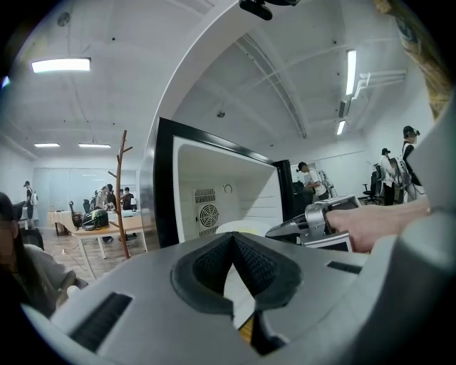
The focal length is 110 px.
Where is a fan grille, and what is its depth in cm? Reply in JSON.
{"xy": [209, 213], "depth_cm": 36.8}
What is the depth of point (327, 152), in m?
3.697
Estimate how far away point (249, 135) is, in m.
3.926
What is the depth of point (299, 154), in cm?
432.0
